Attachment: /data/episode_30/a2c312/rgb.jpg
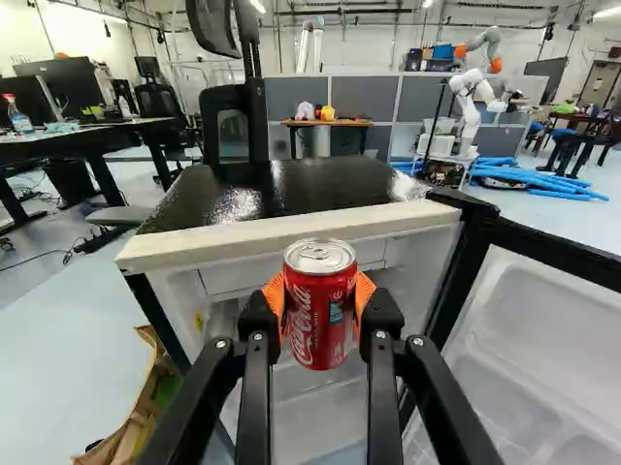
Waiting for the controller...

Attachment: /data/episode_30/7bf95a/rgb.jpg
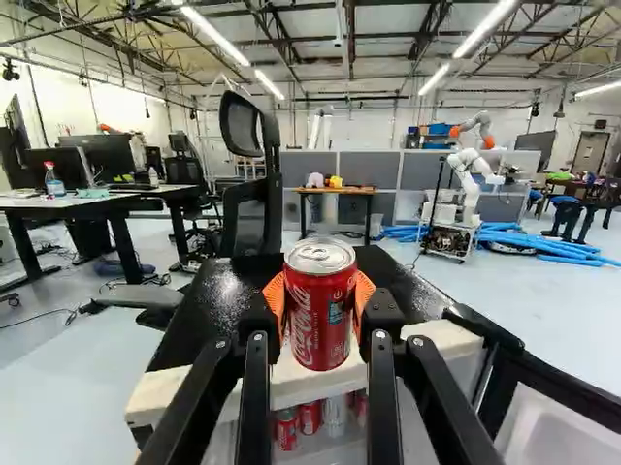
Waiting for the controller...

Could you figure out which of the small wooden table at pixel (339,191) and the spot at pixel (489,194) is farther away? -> spot at pixel (489,194)
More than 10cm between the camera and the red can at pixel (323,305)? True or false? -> True.
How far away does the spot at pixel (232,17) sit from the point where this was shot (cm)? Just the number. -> 465.5
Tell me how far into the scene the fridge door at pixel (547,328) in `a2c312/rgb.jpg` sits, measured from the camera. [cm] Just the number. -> 27.9
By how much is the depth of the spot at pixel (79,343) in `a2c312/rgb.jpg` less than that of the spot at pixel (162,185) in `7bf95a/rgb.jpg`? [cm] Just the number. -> 122.5
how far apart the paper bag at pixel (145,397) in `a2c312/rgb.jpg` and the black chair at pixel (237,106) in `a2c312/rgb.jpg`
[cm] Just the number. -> 85.7
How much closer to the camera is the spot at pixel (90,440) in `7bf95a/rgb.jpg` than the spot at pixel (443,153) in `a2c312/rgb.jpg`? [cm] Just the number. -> 157.2
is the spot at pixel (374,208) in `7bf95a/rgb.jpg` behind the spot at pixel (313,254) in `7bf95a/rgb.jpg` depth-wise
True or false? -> True.
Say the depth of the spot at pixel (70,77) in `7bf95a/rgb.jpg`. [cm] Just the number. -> 504.1
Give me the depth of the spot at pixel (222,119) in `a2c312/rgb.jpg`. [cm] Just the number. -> 66.7
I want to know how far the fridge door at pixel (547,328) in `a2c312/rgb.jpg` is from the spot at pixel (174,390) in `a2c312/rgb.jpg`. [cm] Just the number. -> 86.2
